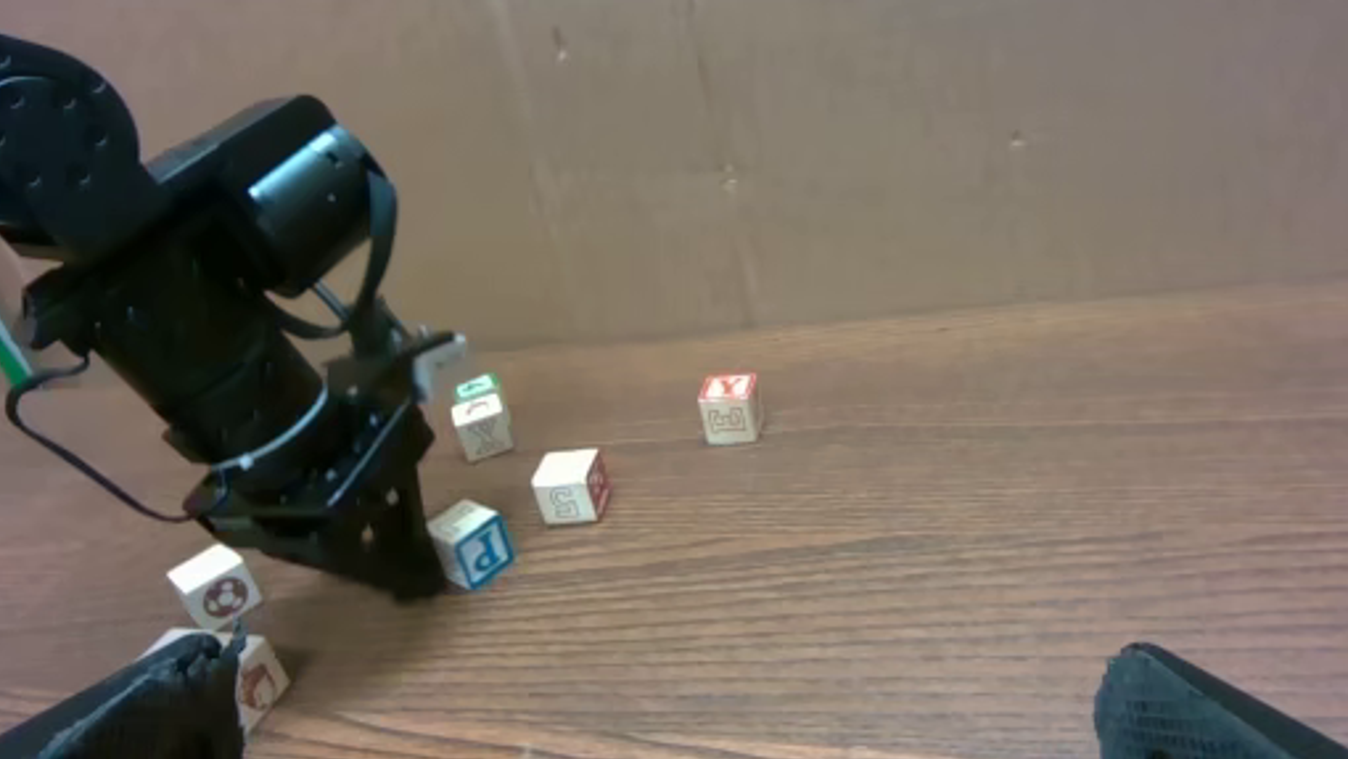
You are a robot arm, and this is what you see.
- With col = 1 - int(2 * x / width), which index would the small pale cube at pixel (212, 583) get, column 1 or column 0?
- column 1
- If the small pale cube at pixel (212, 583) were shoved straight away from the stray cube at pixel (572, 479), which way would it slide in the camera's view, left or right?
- left
